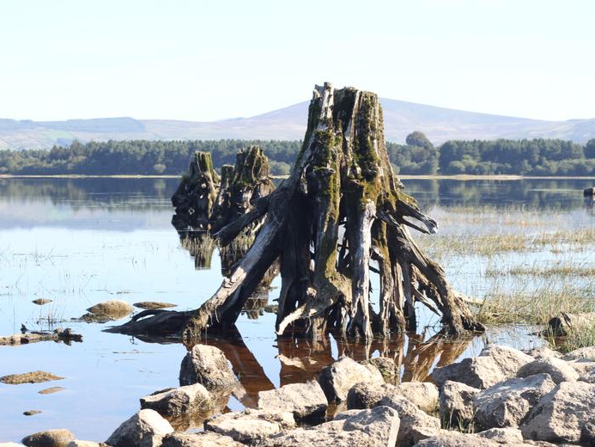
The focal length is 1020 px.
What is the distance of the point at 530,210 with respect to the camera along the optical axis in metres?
52.4

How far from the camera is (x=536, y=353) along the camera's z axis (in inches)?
514

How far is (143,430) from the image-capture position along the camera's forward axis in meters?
9.90

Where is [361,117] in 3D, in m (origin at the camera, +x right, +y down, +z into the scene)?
(1.09, -1.82, 17.40)

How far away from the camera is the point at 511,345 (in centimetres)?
1584

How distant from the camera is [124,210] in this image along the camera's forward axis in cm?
5771

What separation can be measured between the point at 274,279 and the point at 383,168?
333 inches

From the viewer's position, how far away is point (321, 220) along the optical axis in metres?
16.8

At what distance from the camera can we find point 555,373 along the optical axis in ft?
35.3

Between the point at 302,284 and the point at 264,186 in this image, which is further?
the point at 264,186

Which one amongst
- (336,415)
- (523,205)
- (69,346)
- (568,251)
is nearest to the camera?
(336,415)

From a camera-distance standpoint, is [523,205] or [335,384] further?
[523,205]

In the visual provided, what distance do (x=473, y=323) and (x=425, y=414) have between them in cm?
730

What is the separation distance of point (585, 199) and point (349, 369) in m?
58.6

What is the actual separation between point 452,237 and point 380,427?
992 inches

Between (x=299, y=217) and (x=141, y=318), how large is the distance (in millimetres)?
3395

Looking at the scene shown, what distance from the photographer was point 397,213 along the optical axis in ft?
56.6

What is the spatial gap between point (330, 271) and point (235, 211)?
58.2 ft

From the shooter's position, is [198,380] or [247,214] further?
[247,214]

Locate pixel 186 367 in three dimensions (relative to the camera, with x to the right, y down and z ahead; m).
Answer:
(-1.44, 1.87, 13.22)

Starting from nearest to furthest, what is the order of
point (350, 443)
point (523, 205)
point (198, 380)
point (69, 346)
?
point (350, 443)
point (198, 380)
point (69, 346)
point (523, 205)

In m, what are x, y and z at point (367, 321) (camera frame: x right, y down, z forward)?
(1.13, 1.57, 16.24)

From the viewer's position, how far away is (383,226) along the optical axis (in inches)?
678
